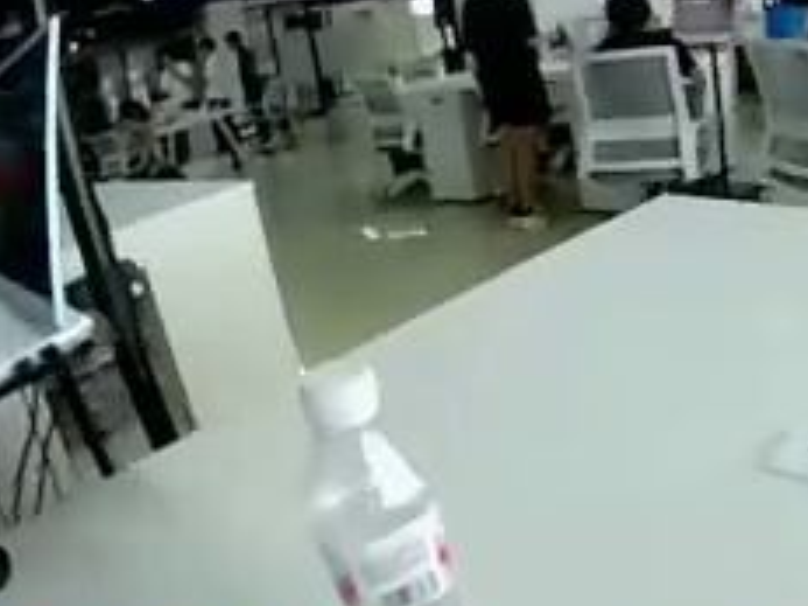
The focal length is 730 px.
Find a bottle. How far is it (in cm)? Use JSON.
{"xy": [379, 527], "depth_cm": 30.2}
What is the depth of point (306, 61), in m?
5.485
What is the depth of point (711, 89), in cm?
345.7
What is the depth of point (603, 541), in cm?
43.7
